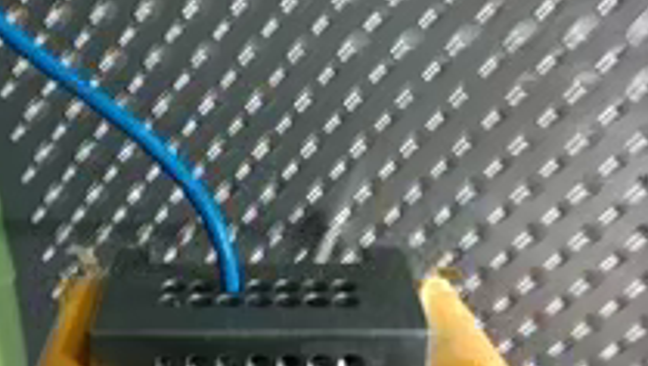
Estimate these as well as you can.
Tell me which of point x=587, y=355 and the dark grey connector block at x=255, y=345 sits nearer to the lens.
The dark grey connector block at x=255, y=345

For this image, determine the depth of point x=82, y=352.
11.5 centimetres

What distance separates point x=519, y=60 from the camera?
34.4 centimetres

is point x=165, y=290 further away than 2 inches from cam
Yes

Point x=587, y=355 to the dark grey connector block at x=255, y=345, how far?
30.3 centimetres

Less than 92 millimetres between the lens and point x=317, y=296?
No

